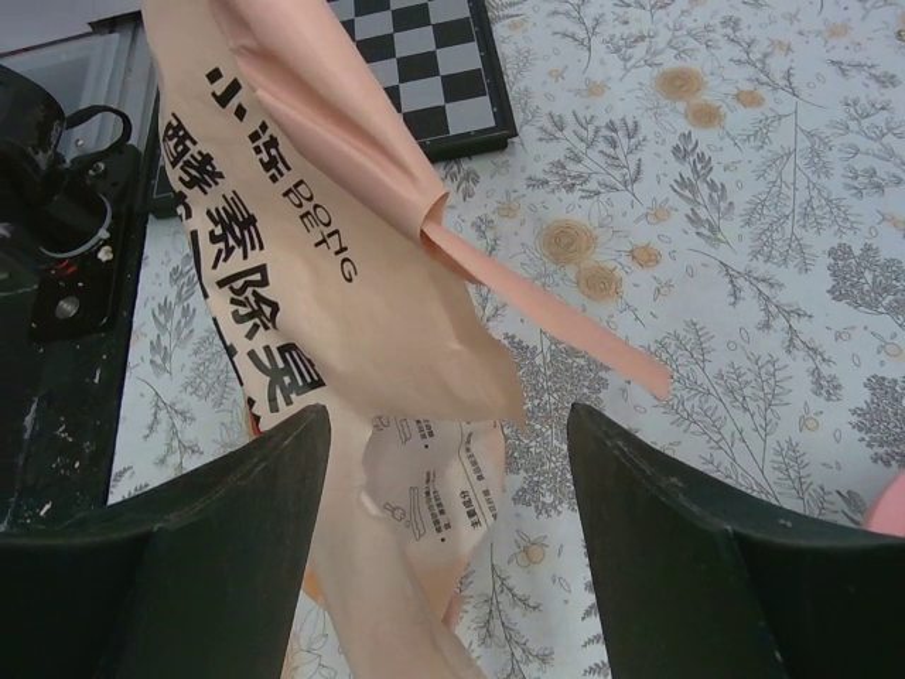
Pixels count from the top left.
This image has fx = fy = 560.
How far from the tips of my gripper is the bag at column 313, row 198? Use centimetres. ~7.2cm.
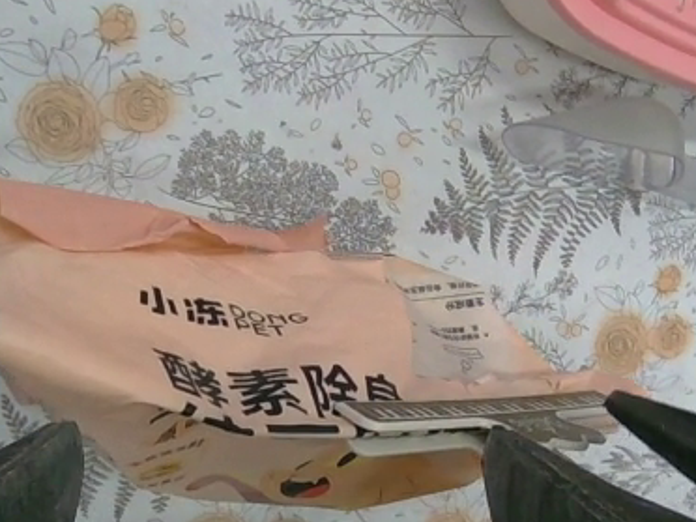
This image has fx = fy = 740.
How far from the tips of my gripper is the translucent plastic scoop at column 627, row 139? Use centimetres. ~32.8cm.
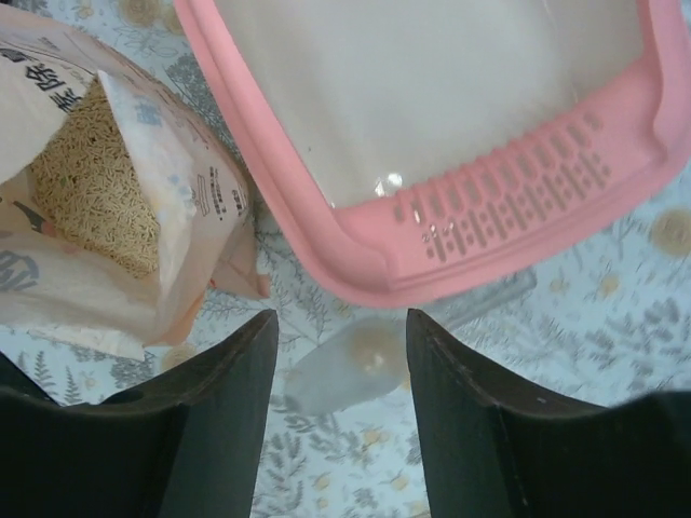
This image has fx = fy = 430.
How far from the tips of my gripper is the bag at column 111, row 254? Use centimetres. ~21.3cm.
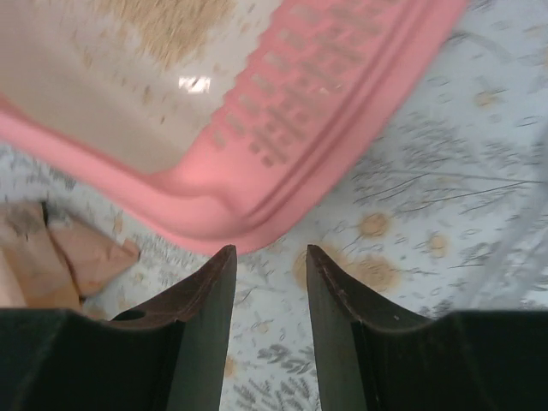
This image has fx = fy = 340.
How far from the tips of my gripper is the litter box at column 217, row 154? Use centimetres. ~6.2cm.
